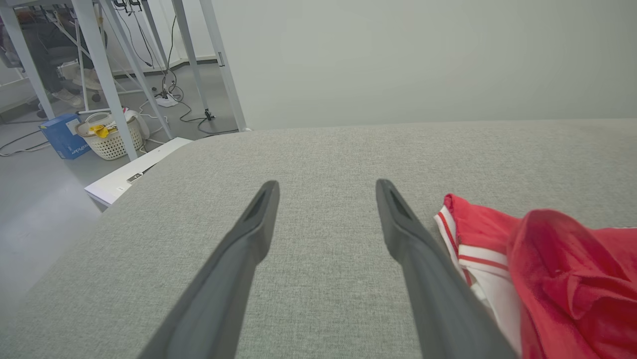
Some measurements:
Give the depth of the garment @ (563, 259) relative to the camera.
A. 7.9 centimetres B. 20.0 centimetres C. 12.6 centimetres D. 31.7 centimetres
C
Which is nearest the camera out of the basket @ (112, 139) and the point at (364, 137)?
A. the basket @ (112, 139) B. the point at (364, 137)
B
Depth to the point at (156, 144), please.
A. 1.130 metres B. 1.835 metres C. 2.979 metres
A
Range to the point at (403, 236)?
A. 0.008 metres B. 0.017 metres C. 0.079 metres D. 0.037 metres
C
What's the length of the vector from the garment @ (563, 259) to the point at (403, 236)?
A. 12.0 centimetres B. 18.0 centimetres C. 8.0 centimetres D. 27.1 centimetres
A
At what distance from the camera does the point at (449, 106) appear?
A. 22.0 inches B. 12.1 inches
A
